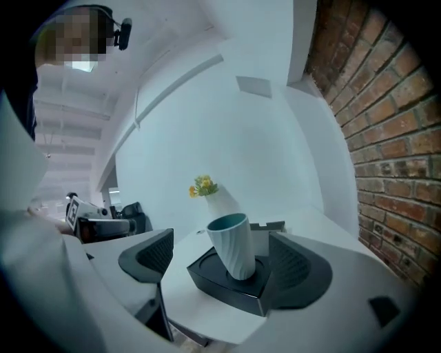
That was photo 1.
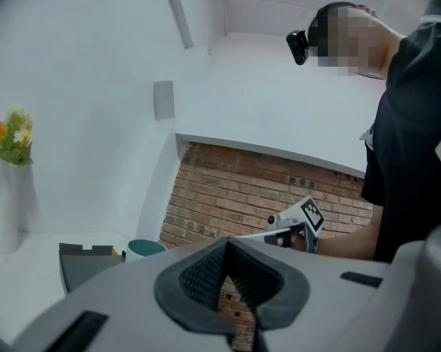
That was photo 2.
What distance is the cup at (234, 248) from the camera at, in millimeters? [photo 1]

Close to 147 mm.

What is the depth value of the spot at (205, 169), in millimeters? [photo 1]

717 mm.

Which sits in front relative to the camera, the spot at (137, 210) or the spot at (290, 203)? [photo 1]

The spot at (290, 203), by the look of it.

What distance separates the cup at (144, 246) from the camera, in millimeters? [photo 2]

Estimated at 225 mm.

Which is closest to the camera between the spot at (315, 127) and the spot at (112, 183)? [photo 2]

The closer one is the spot at (112, 183).

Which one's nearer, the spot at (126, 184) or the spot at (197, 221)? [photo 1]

That's the spot at (197, 221).

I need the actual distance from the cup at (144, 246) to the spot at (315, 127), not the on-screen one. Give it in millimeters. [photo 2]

They're about 916 mm apart.

